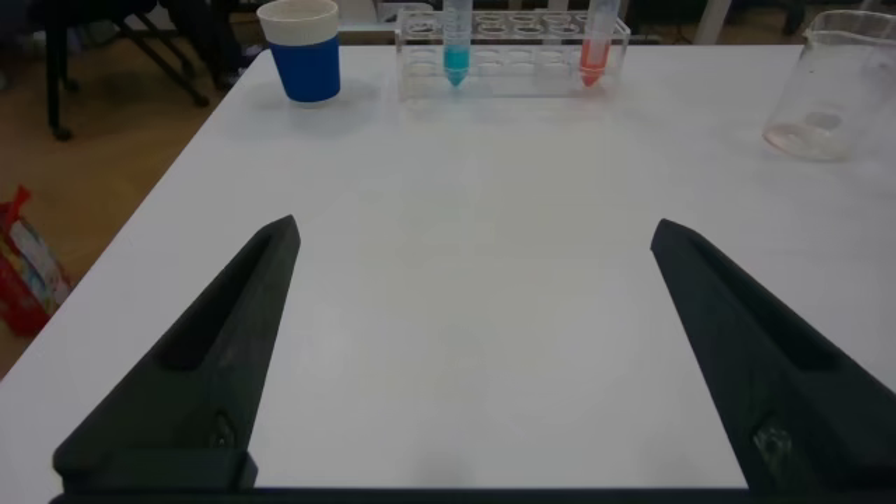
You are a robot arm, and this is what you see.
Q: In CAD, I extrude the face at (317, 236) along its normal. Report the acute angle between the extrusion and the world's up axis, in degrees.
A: 0°.
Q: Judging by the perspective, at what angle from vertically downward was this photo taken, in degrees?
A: 46°.
